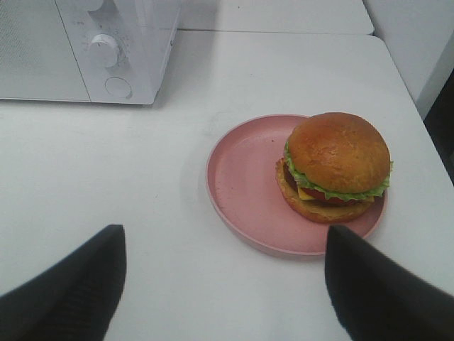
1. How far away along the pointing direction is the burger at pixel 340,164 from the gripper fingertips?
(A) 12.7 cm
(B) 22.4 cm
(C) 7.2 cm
B
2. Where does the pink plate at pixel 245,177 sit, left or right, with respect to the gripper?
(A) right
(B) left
A
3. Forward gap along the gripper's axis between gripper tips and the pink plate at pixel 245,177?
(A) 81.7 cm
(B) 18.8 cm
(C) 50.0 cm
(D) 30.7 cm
D
